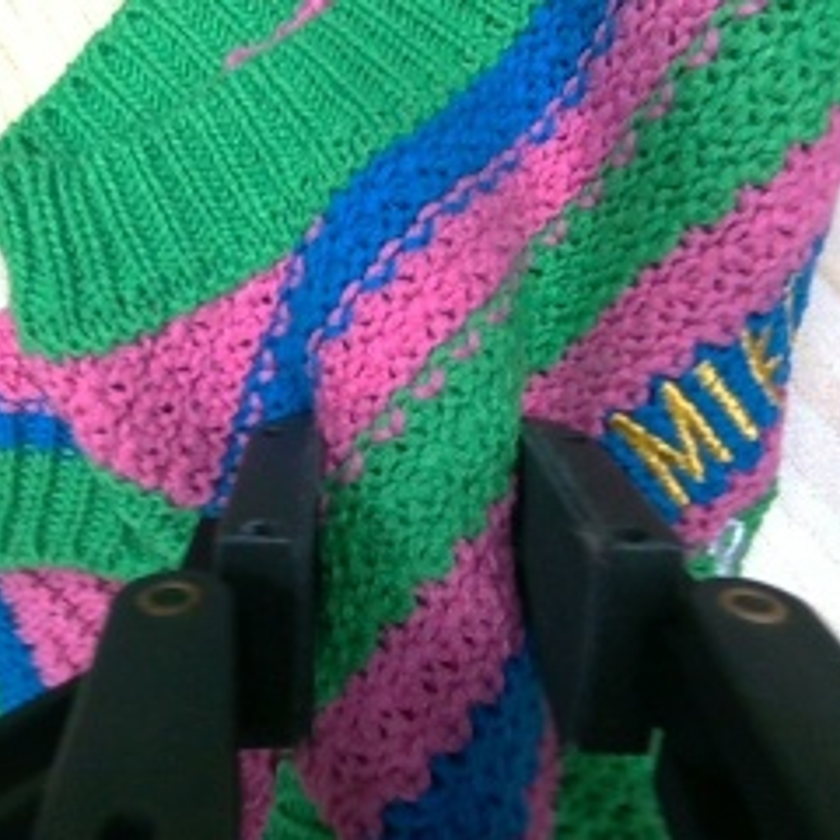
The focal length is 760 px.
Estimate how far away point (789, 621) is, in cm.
6.3
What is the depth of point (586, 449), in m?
0.09
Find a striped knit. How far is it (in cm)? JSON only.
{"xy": [425, 218], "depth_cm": 9.1}
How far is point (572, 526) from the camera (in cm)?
7.4
